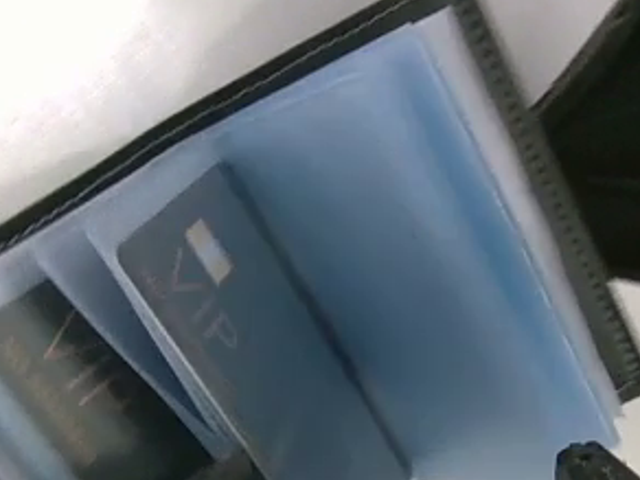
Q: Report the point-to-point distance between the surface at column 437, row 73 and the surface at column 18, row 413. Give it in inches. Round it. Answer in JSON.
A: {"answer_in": 3}
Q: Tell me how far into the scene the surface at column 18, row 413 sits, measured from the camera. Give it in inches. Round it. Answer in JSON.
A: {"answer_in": 5}
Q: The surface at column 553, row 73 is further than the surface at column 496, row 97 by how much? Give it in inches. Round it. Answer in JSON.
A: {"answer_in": 3}
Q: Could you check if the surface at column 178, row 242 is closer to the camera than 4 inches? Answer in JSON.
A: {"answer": false}
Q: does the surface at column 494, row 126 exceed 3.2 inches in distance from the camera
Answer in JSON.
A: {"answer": true}
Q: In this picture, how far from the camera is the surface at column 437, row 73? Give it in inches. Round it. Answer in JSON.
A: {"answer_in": 5}
